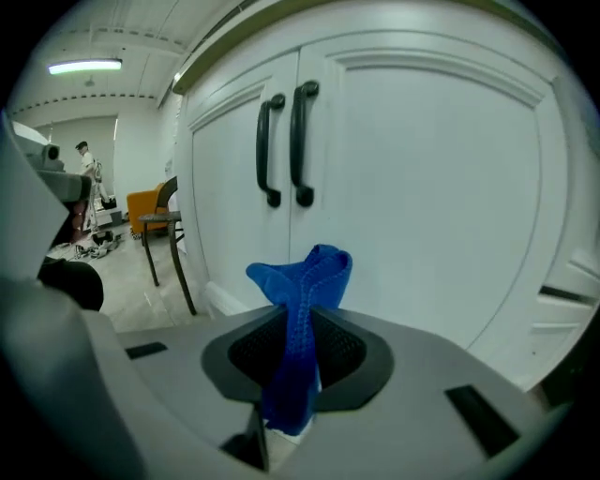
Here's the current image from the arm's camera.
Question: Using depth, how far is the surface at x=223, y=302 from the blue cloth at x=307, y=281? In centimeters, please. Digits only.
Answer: 29.9

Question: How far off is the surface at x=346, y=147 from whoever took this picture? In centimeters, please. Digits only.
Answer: 10.2

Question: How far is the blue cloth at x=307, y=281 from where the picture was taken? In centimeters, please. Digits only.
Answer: 11.6

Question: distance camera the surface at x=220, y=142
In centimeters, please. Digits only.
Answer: 17.3

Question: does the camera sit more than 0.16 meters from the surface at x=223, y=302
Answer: yes

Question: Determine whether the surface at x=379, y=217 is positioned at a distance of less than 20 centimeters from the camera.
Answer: yes

